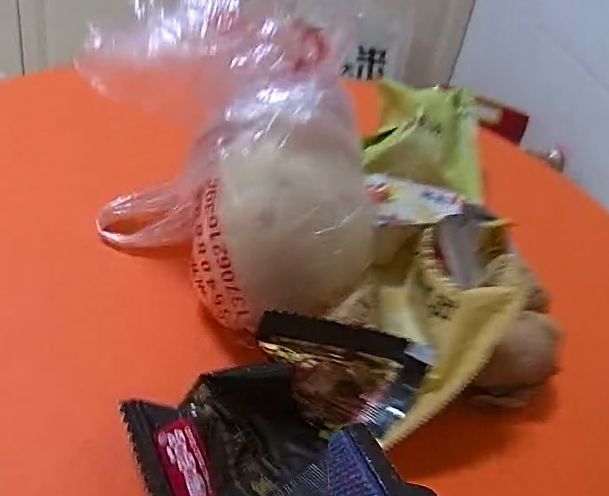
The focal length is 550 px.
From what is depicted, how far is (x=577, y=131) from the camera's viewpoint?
44.04 inches

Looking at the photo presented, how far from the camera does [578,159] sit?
43.82 inches

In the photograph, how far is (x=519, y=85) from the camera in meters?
1.331

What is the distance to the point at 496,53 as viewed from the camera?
56.04 inches

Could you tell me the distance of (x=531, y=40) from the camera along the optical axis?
4.176 ft

